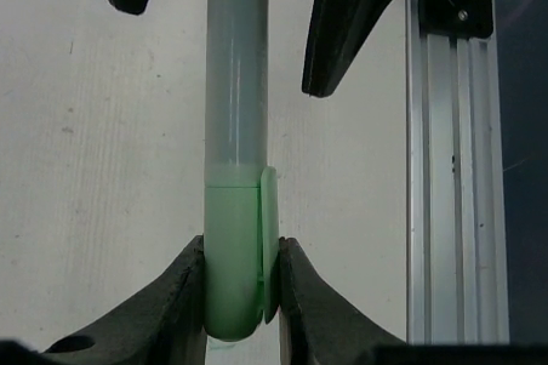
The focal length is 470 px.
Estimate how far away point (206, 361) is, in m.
0.33
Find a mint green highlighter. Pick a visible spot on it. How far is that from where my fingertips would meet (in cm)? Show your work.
Where the fingertips would meet: pixel (251, 241), depth ~ 14.8 cm
Mint green highlighter: pixel (241, 205), depth ~ 12.1 cm
Forward = object depth - fingertip depth = 12.1 - 14.8 = -2.7 cm
Right of the fingertips ~ -0.1 cm
Down from the fingertips ~ -1.4 cm
Distance = sqrt(forward**2 + right**2 + down**2) = sqrt((-2.7)**2 + (-0.1)**2 + (-1.4)**2) = 3.0 cm
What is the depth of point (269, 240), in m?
0.12
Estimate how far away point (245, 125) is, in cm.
12.2
